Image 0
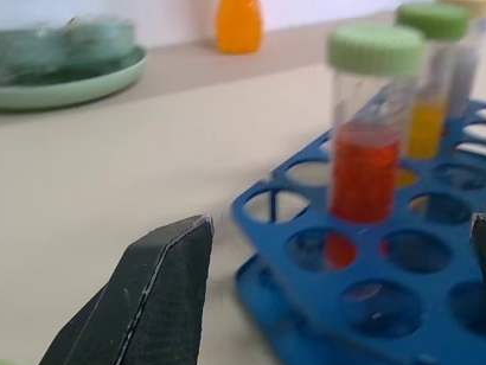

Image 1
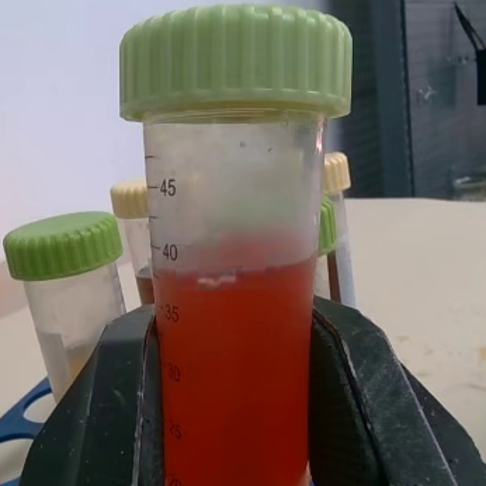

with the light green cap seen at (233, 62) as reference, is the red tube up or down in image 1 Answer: down
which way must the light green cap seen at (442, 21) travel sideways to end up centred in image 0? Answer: left
